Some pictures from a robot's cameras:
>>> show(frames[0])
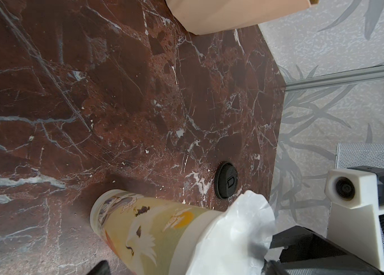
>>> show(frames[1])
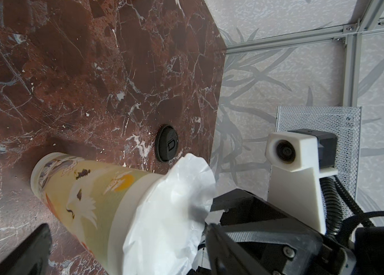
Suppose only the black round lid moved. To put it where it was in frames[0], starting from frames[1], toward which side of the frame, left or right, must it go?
right
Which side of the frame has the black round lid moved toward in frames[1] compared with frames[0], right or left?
left
